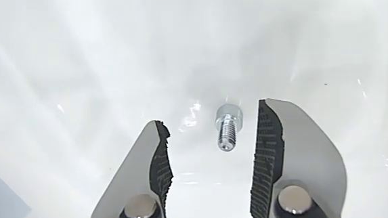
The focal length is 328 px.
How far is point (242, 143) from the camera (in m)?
0.166
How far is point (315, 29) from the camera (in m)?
0.123
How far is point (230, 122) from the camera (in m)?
0.151
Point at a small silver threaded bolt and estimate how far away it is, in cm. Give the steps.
Position in the image: (226, 128)
Edge pixels: (228, 103), (228, 151)
Apparent size = 151 − 103 = 48 px
Physical size ≈ 2.2 cm
Distance = focal length × physical size / apparent size = 328 × 2.2 / 48 = 15.0 cm
